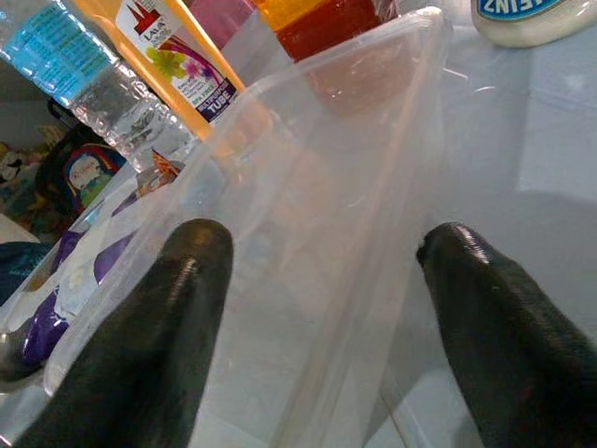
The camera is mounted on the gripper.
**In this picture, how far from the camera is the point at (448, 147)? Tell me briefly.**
From where the picture was taken, the point at (448, 147) is about 15.1 cm away.

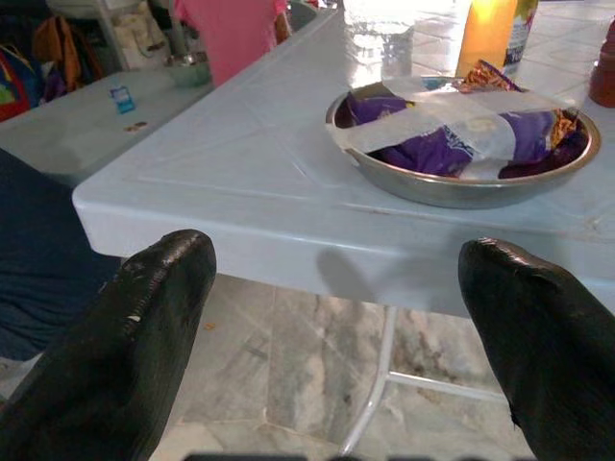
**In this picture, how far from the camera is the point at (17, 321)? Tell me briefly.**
From where the picture was taken, the point at (17, 321) is about 61.5 cm away.

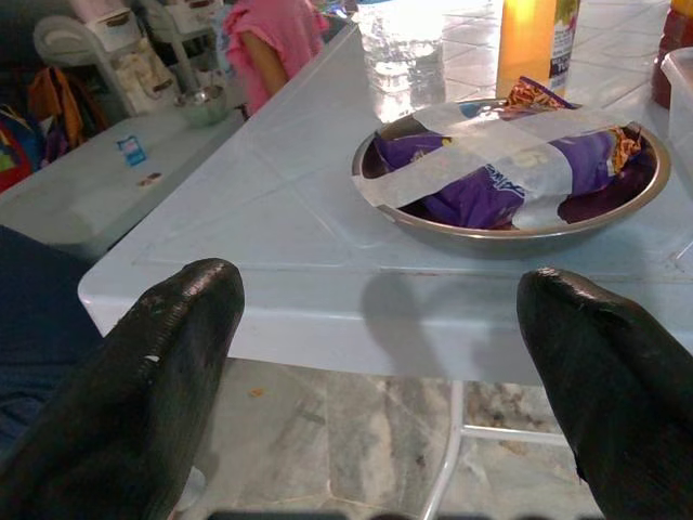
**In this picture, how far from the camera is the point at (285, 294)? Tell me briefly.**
From where the picture was taken, the point at (285, 294) is about 22.3 cm away.

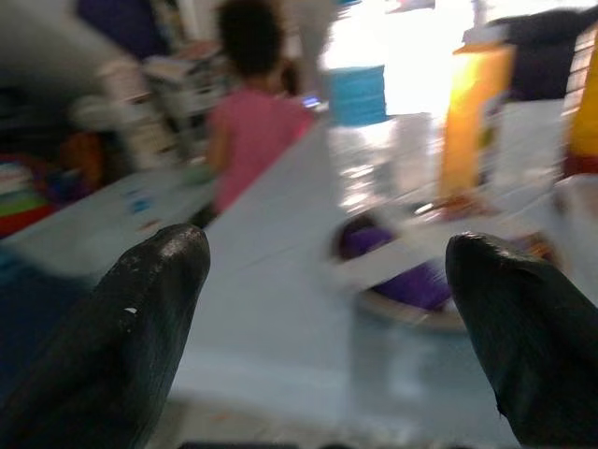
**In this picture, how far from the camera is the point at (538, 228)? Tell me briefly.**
From where the picture was taken, the point at (538, 228) is about 33.8 cm away.

